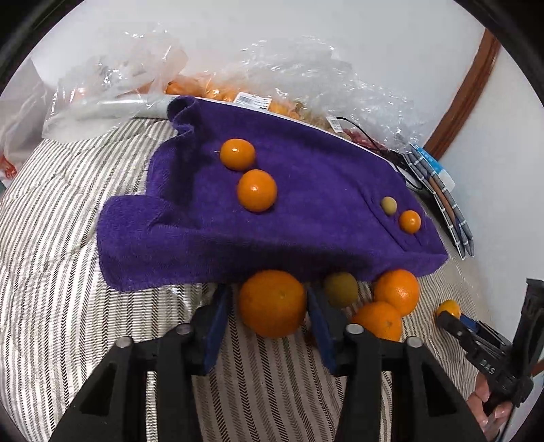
Q: Would the orange at [272, 298] go between two walls 6 cm apart?
A. Yes
B. No
A: A. Yes
Q: Does the small yellow fruit at [340, 287] or the orange at [272, 298] sit farther from the camera?
A. the small yellow fruit
B. the orange
A: A. the small yellow fruit
